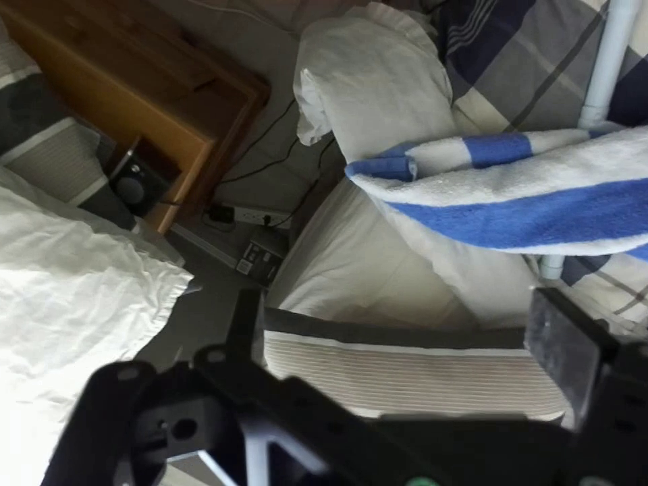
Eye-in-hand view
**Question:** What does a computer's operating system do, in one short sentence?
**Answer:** It manages the computer's hardware and lets other programs run on it.

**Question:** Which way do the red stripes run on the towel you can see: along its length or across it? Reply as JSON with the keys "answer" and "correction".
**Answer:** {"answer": null, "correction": "The towel's stripes are blue, not red."}

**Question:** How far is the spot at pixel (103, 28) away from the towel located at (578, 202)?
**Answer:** 92.1 centimeters

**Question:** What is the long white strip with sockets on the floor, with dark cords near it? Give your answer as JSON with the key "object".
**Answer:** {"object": "power strip"}

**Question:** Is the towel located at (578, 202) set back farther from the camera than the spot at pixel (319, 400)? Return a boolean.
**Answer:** True

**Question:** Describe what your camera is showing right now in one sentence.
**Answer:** Past the dark gripper in the foreground, I see a cluttered bedroom corner with white and striped pillows, plaid bedding, a towel draped over a pale pipe, and a wooden piece of furniture with cords on the floor beside it.

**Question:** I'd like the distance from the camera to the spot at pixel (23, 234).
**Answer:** 54.0 centimeters

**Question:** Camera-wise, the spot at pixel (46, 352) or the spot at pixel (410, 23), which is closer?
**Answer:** The spot at pixel (46, 352)

